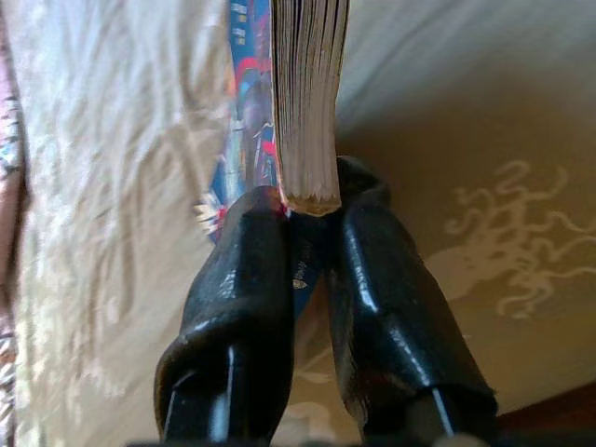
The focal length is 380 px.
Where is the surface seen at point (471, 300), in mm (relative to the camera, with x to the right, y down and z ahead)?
(75, 34, 156)

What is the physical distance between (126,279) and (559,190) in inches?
15.19

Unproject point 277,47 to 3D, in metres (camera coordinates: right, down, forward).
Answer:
(-0.003, -0.031, 0.067)

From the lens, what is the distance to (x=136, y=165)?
38.7cm

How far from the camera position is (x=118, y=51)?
0.450 m

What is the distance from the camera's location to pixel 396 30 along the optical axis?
0.174m

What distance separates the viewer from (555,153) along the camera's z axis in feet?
0.440

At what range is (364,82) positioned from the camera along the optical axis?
185mm

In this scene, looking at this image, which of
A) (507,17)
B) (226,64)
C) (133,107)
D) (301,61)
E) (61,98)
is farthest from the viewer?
(61,98)

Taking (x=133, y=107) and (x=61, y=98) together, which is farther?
(x=61, y=98)

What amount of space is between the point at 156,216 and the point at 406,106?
0.856ft

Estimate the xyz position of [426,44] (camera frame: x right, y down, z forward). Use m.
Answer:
(0.059, -0.078, 0.163)

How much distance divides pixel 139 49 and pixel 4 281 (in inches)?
26.56

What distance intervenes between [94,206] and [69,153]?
162 mm

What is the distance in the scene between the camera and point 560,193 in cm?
13.4

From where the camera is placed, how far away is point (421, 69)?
164mm

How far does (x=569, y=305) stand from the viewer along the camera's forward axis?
139mm

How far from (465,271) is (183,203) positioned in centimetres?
23.5

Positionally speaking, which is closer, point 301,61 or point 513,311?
point 301,61

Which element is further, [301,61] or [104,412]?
[104,412]

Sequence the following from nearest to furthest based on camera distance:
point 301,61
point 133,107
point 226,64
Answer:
point 301,61 < point 226,64 < point 133,107

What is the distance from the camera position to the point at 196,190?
30.4 centimetres
